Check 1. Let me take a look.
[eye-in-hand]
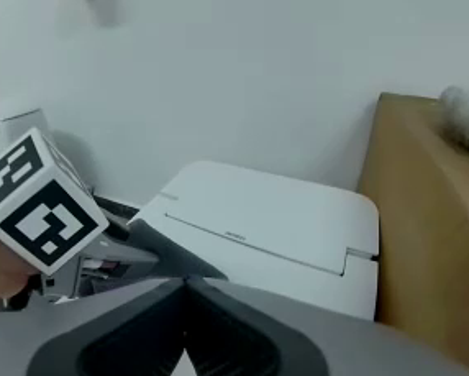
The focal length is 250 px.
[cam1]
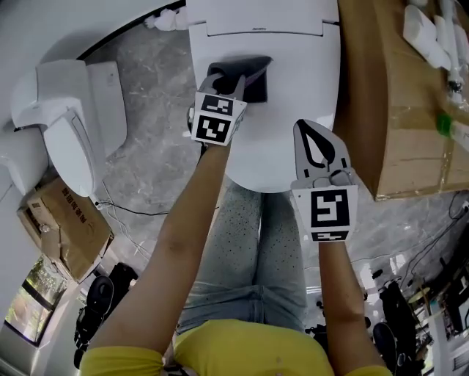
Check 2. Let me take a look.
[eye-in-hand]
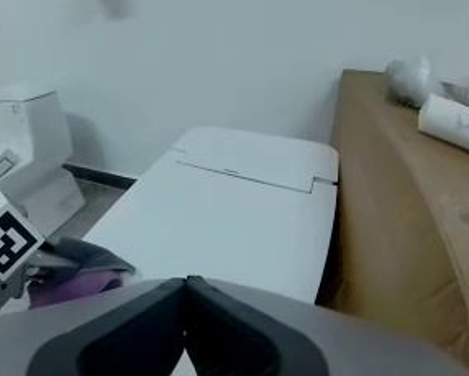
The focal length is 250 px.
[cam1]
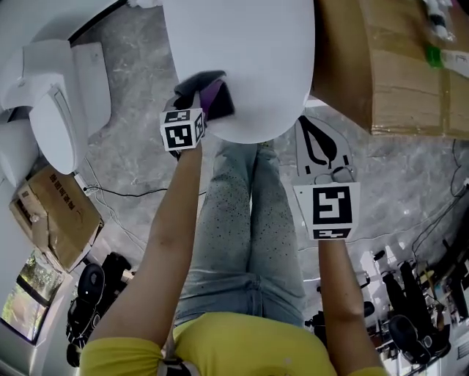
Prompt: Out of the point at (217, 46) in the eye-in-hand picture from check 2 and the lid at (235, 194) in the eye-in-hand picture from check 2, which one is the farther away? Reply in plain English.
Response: I'd go with the point at (217, 46) in the eye-in-hand picture from check 2.

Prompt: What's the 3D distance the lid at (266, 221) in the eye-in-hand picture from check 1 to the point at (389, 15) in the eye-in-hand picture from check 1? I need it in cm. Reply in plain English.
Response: About 50.4 centimetres apart.

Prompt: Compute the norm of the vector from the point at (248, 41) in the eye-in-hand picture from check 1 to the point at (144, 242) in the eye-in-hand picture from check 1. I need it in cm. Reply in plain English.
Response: 51.9 centimetres

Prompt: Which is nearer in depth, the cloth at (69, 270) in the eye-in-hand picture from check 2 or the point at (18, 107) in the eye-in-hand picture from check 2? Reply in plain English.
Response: Pretty sure it's the cloth at (69, 270) in the eye-in-hand picture from check 2.

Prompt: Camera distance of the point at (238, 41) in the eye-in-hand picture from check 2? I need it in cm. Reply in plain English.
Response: 68.3 centimetres from the camera.

